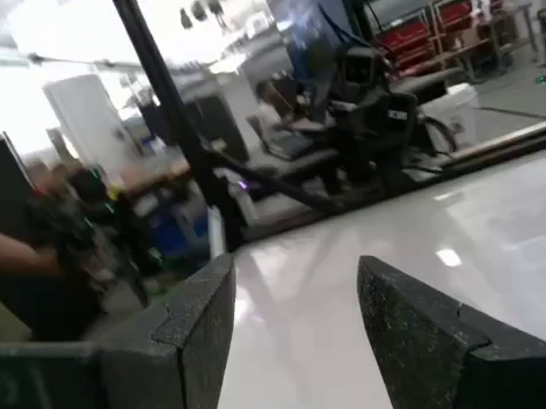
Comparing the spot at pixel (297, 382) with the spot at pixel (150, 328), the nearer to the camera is the spot at pixel (150, 328).
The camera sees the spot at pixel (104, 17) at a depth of 3634 mm.
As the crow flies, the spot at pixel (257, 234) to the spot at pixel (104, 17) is 3736 mm.
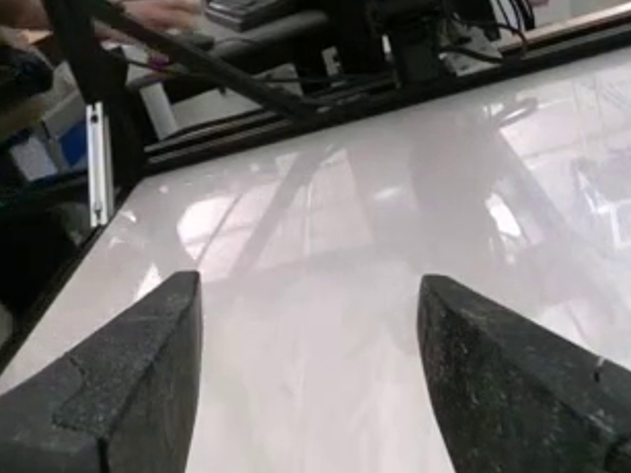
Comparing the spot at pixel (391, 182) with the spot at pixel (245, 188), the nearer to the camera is the spot at pixel (391, 182).
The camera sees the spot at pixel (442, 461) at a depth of 312 mm.
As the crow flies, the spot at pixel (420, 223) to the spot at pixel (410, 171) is 101 mm.
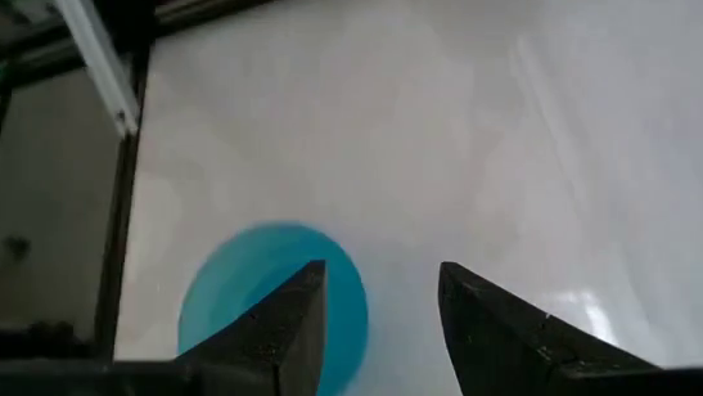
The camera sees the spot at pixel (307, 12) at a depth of 421 mm.
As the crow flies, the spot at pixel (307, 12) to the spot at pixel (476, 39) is 173 mm.
